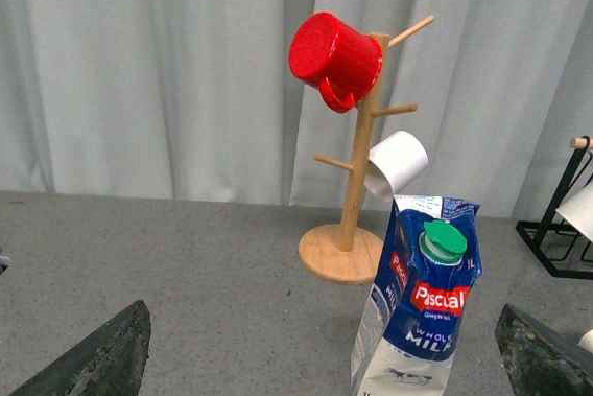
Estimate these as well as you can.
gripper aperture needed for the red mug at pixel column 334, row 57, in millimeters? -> Approximately 92 mm
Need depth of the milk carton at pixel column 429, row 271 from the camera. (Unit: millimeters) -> Approximately 289 mm
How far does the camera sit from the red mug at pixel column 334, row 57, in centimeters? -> Approximately 38.5 cm
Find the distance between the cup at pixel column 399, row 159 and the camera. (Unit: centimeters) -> Approximately 51.1 cm
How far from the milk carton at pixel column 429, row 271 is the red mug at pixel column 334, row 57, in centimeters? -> Approximately 22.0 cm
